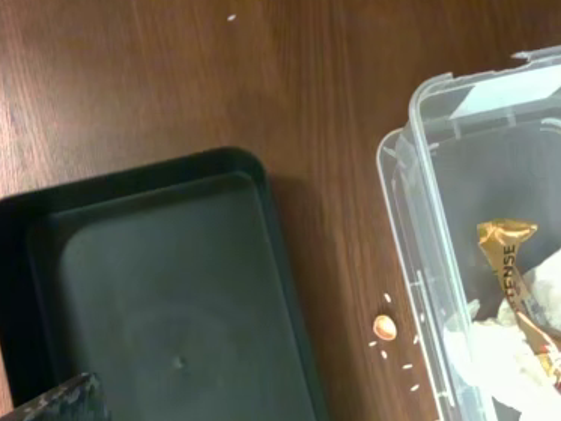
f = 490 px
point <206, 182> distance from viewpoint: 0.374 metres
d(point <555, 223>, point <152, 217>): 0.315 metres
point <152, 217> camera range: 0.374 metres
camera-to-point <403, 283> distance: 0.366 metres
point-to-point distance point <477, 232>–point <403, 283>: 0.073 metres
